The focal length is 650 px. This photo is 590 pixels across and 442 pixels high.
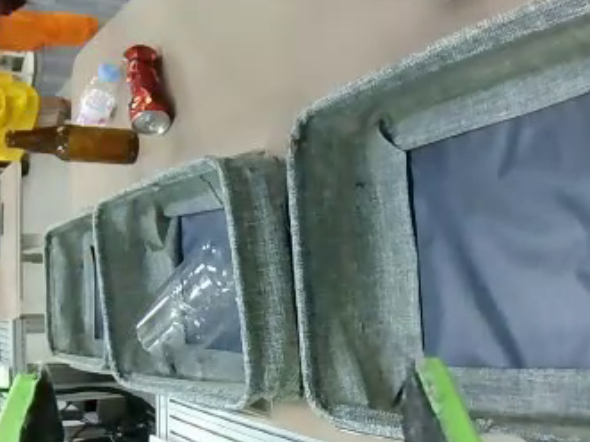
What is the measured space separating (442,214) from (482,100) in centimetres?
8.5

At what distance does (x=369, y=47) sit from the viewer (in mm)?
523

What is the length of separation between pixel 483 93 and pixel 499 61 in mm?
52

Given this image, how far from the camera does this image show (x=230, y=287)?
2.205ft

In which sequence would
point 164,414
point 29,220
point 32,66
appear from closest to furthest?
1. point 164,414
2. point 29,220
3. point 32,66

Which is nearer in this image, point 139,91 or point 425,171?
point 425,171

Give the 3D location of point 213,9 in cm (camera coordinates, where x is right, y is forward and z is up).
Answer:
(-9.5, 74.7, 25.6)

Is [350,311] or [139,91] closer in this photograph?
[350,311]

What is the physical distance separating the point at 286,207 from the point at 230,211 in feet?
0.18

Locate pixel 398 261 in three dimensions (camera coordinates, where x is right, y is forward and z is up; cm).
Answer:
(7.8, 47.8, -3.0)

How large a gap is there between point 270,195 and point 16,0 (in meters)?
1.83

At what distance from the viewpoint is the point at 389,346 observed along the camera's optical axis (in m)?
0.48

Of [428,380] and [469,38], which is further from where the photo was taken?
[469,38]

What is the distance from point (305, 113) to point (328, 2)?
0.17m

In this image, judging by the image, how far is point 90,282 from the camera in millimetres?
1050

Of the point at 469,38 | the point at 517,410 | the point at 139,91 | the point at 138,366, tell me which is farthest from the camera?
the point at 139,91

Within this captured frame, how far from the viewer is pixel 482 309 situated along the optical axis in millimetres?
422

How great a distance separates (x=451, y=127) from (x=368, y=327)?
6.26 inches

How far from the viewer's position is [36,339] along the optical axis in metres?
2.49

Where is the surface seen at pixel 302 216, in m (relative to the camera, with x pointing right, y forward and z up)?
(0.005, 0.459, 0.003)

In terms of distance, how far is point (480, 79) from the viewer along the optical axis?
1.291 ft

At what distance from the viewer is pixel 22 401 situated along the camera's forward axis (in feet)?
0.40

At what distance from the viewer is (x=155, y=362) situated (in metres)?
0.74
